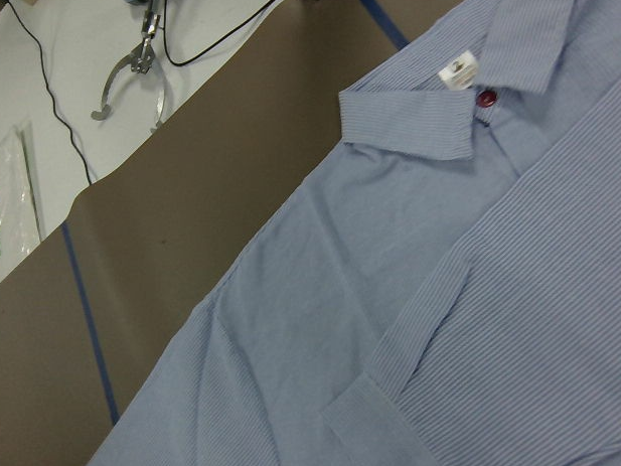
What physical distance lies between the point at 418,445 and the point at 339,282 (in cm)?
12.2

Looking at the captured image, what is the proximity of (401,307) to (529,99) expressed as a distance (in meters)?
0.165

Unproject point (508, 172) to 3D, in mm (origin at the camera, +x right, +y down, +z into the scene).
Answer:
(131, -40, 308)

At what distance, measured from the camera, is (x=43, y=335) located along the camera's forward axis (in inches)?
20.16

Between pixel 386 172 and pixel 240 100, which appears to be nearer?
pixel 386 172

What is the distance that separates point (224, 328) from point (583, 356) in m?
0.262

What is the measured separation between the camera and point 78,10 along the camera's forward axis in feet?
2.648

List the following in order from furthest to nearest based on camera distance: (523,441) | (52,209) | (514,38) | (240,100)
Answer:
(52,209)
(240,100)
(514,38)
(523,441)

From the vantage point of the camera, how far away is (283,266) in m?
0.379

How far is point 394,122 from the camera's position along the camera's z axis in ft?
1.153

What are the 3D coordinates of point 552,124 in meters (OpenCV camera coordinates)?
(0.156, -0.070, 0.302)

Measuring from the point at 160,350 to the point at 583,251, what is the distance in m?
0.348

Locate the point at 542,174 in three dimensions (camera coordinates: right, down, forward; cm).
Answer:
(14.7, -3.7, 29.5)

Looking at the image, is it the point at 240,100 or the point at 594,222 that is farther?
the point at 240,100

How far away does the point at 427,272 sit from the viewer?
1.053 feet

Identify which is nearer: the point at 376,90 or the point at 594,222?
the point at 594,222

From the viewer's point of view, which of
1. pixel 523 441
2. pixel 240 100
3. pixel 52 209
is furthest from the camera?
pixel 52 209

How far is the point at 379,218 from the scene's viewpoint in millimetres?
347

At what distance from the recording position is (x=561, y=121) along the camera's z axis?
29.9 centimetres

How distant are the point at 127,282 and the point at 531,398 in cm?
36.9

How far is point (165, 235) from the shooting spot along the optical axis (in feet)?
1.480

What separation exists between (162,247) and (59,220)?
36.0 cm

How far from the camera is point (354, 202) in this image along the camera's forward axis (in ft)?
1.179
